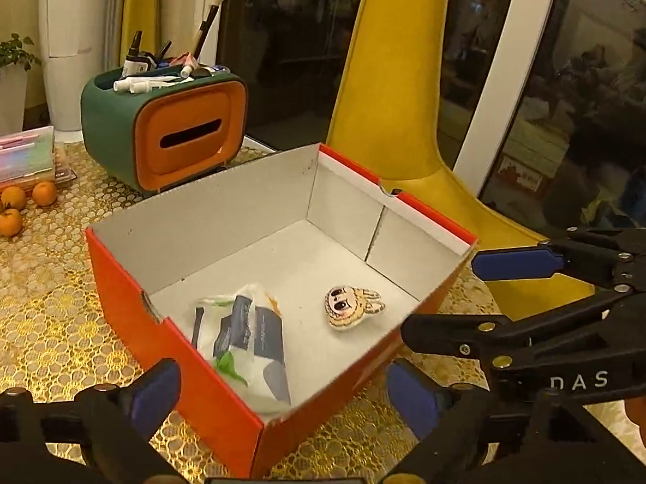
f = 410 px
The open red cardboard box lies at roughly 23.3 centimetres from the camera.
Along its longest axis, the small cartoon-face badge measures 5.8 centimetres.
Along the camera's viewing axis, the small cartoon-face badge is 38.1 centimetres out.
